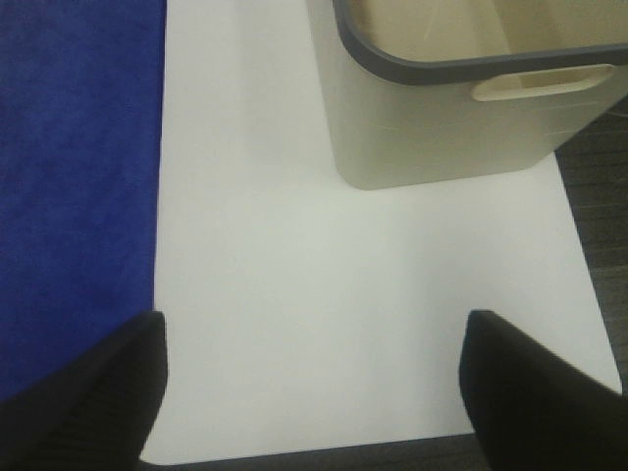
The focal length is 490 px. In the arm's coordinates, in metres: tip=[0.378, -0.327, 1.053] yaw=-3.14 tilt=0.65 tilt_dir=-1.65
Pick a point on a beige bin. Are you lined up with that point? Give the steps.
Beige bin: at (442, 129)
Going straight down, the gripper lands at: (283, 356)
Error right in the image: about 0.112 m
Error up in the image: about 0.163 m
Image right, in the arm's axes = (cos(yaw), sin(yaw)) = (cos(-3.14), sin(-3.14)) = (-1.000, -0.002)
Image up, in the arm's axes = (-sin(yaw), cos(yaw)) = (0.002, -1.000)
Move = error right * image right + error up * image up = 0.112 * (-1.000, -0.002) + 0.163 * (0.002, -1.000) = (-0.112, -0.163) m
New position = tip + move = (0.378, -0.327) + (-0.112, -0.163) = (0.266, -0.490) m
Distance to move = sqrt((-0.112)^2 + (-0.163)^2) = 0.198 m
Lined up (within 0.02 m)? 0.198 >= 0.02, so no
